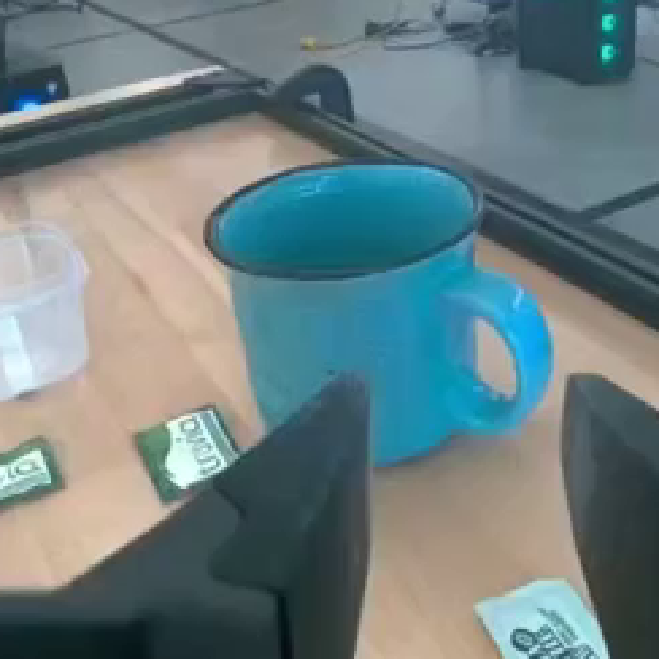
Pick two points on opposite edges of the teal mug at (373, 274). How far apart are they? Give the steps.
Physical size ≈ 13.6 cm
Edge pixels: (338, 162), (428, 451)
Size in pixels = √((428 − 338)² + (451 − 162)²) = 303 px
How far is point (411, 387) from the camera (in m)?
0.34
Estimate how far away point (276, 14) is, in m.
4.52
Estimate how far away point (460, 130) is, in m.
3.22
